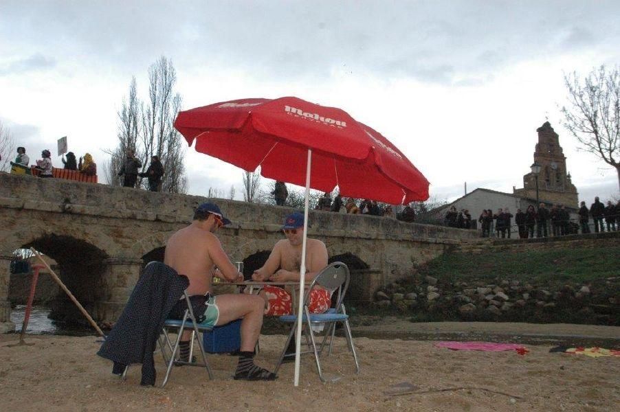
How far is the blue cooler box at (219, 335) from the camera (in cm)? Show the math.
Edge pixels: (202, 337), (240, 337)
Physical size ≈ 29.7 cm
Apparent size = 240 - 202 = 38 px
Focal length ≈ 540 px
Distance from the camera = focal length * physical size / apparent size = 540 * 29.7 / 38 = 422.1 cm
